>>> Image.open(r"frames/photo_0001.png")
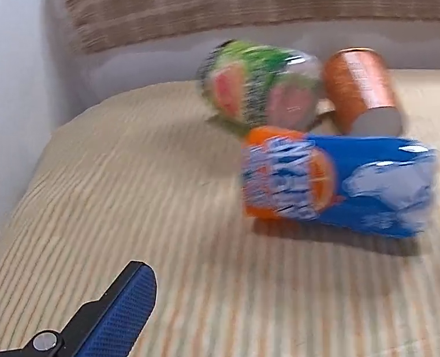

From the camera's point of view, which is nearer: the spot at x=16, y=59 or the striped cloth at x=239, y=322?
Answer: the striped cloth at x=239, y=322
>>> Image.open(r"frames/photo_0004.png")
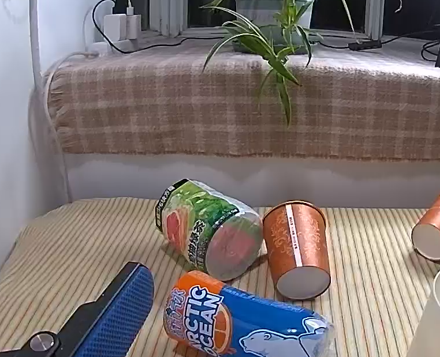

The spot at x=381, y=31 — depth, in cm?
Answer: 102.6 cm
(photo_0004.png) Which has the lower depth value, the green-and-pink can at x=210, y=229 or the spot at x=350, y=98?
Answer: the green-and-pink can at x=210, y=229
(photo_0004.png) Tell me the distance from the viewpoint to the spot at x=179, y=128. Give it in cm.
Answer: 49.8 cm
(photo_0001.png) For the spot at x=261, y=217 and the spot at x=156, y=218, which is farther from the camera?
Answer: the spot at x=156, y=218
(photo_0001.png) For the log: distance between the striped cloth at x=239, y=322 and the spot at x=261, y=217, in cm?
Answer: 7.4 cm
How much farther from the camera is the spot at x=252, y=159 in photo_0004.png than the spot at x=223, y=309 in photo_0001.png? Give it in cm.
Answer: 29.9 cm
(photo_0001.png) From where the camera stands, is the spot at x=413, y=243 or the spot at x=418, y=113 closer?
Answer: the spot at x=413, y=243
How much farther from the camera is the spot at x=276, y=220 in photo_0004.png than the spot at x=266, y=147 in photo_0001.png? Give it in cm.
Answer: 12.9 cm
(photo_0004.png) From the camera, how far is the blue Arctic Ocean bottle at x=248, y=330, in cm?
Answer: 23.0 cm
